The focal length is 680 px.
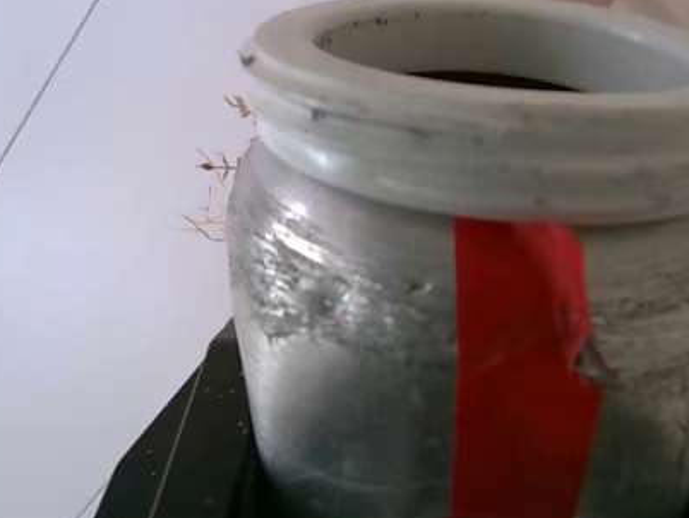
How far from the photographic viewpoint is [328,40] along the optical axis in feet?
0.21

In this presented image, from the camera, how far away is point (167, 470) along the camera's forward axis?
6.3 centimetres

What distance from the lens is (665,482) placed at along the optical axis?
0.06 meters

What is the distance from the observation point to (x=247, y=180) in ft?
0.20

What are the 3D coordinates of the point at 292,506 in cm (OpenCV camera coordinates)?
(-0.5, 2.3, 6.3)

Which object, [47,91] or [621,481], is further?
[47,91]

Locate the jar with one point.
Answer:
(492,373)

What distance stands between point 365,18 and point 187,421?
0.04 m

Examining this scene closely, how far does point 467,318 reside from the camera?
0.174 feet

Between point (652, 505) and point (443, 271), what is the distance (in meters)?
0.03

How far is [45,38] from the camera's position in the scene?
0.62 m

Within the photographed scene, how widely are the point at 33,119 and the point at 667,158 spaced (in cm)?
67.9

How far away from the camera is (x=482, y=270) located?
0.05 m

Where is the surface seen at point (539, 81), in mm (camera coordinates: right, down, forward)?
(21, -19, 70)

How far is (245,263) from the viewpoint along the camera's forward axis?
61 millimetres

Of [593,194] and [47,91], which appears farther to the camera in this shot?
[47,91]
